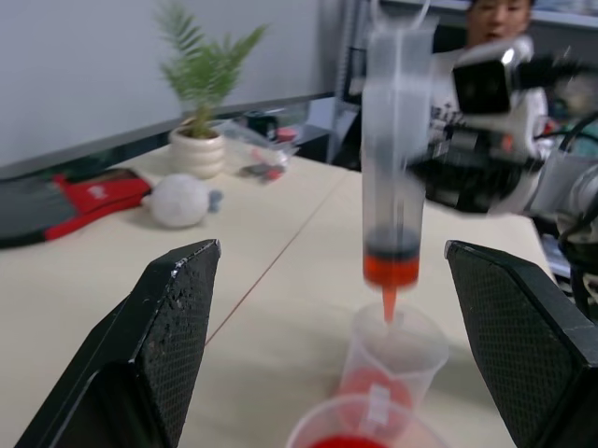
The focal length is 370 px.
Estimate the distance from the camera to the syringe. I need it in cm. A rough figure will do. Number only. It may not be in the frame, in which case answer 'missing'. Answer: 21
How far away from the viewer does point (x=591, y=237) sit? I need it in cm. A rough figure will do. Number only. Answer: 31
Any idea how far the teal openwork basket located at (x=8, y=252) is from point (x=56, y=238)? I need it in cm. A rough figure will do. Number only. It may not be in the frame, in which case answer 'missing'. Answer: missing
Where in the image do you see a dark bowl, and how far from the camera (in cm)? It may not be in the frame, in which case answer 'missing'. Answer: missing
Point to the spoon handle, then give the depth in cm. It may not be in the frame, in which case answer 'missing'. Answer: missing
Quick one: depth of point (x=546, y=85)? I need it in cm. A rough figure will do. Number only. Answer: 23
